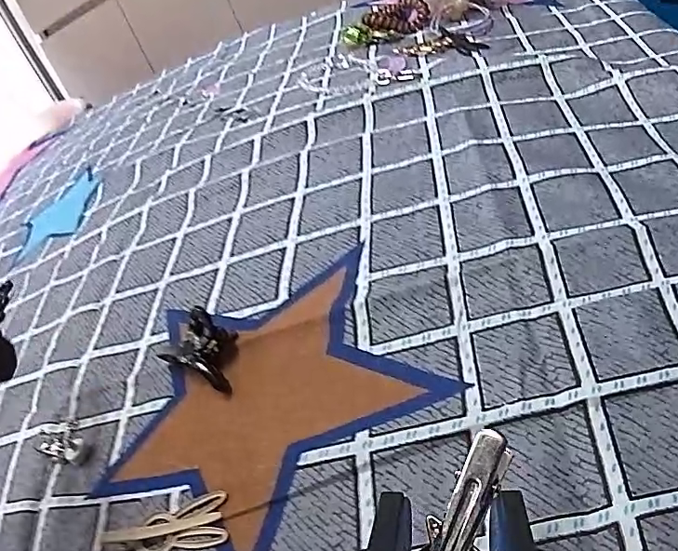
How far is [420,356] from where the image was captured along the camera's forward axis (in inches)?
8.27

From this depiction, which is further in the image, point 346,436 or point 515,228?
point 515,228

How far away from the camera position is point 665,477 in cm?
14.2

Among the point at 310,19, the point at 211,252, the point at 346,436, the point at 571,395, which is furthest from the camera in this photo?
the point at 310,19

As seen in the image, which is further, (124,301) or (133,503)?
(124,301)

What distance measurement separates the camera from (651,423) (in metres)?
0.155

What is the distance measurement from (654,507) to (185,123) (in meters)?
0.473

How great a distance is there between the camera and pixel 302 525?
17.8 cm

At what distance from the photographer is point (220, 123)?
1.497 feet

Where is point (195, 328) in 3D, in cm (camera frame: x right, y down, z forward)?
(-6.3, 2.1, 24.5)

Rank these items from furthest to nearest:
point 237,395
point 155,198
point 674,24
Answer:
point 674,24 > point 155,198 > point 237,395

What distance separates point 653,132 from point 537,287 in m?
0.132

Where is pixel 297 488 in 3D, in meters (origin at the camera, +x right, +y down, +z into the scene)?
(-0.016, 0.072, 0.188)

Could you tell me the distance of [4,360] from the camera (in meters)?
0.190

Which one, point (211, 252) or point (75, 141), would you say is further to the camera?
point (75, 141)

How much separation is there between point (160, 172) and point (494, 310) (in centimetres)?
31.1

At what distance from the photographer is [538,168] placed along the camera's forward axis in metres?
0.268

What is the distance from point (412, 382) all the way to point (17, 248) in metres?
0.420

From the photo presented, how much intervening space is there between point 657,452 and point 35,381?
0.317 meters

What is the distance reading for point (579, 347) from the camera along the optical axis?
18.5 centimetres

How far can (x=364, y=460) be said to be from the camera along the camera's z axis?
0.609 ft

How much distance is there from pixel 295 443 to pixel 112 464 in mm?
93

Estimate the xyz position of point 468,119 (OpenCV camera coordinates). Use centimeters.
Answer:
(7.3, -9.3, 32.3)
